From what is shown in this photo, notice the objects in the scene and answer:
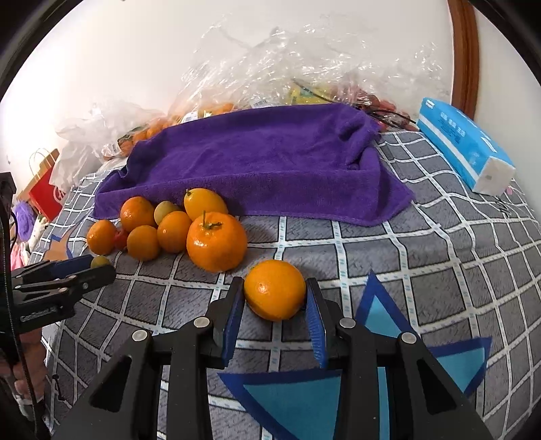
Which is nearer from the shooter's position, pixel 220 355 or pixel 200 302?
pixel 220 355

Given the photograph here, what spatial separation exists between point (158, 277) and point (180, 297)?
1.23 inches

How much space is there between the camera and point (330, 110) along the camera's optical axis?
27.2 cm

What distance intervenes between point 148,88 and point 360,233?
60.1 cm

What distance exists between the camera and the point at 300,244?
15.2cm

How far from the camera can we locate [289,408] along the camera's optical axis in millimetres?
75

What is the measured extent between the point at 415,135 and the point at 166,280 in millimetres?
350

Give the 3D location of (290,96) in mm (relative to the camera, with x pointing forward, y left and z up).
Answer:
(310, -28, 235)

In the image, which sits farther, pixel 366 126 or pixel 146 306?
pixel 366 126

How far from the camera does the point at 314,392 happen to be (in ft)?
0.265

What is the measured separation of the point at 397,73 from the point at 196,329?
483 mm

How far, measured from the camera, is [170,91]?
0.394m

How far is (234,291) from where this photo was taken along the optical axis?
0.097 meters

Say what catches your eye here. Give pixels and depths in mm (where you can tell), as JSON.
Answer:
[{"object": "small orange", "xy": [275, 289], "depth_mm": 99}, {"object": "red paper bag", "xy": [44, 193]}, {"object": "blue tissue pack", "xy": [467, 149]}, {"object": "large stemmed orange", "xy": [216, 242], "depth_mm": 127}]

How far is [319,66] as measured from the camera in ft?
0.874

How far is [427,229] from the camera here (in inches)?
5.27

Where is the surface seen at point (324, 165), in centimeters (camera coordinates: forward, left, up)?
(21.3, -5.4, 7.0)

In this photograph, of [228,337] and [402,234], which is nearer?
[228,337]
